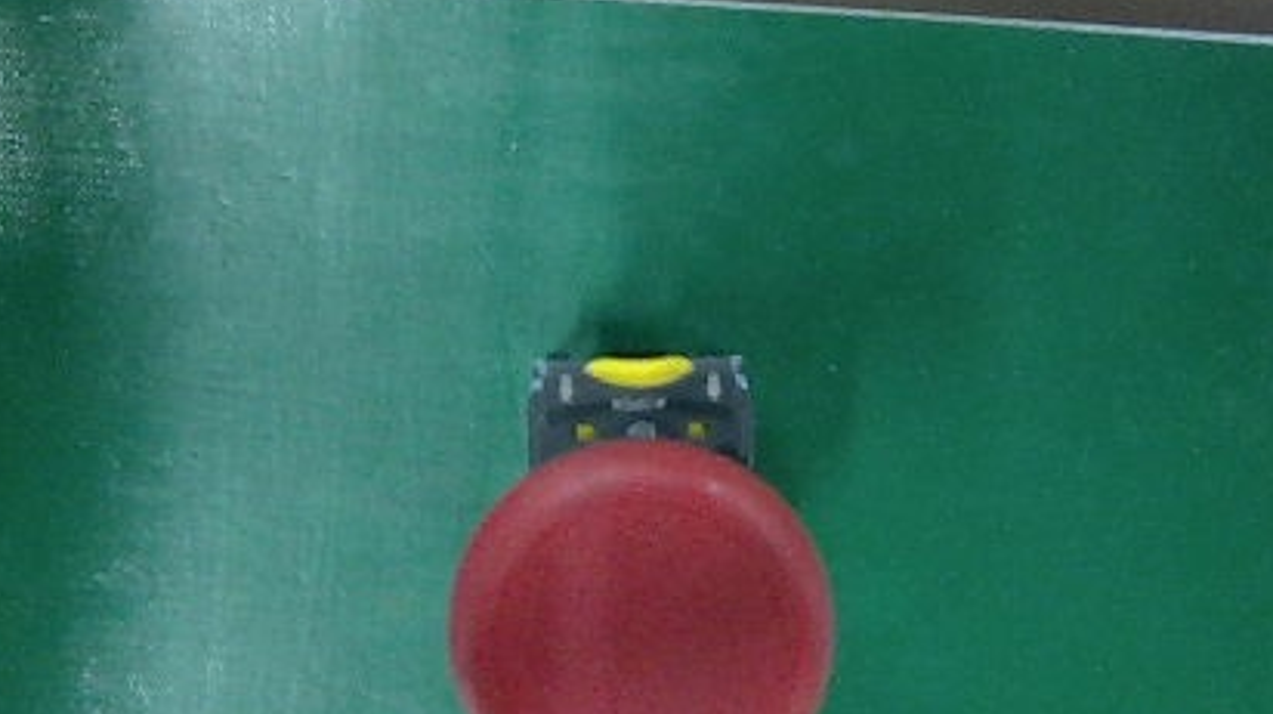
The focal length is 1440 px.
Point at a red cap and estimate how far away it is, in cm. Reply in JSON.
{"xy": [638, 607], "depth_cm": 18.1}
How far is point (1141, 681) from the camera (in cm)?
21.9
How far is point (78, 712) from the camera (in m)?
0.217
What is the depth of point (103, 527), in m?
0.215
